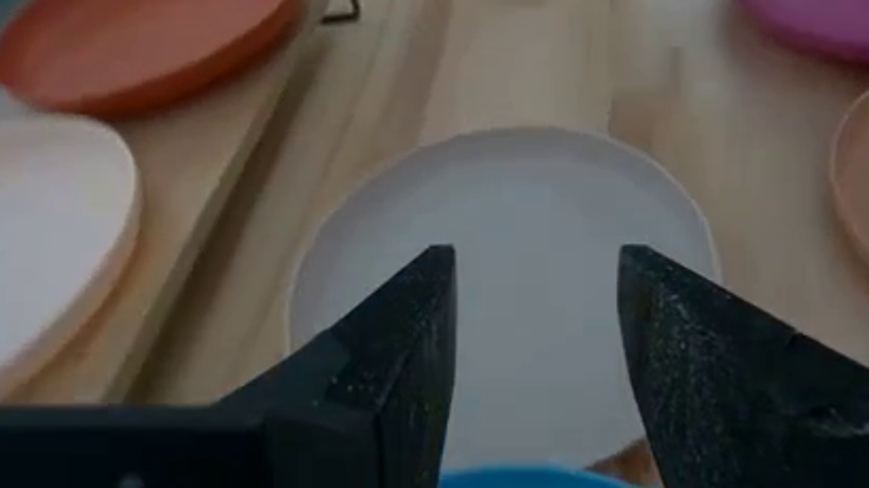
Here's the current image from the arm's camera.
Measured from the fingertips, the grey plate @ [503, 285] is 7.9 inches away.
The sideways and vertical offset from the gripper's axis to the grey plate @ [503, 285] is 0.1 inches to the left and 4.0 inches down.
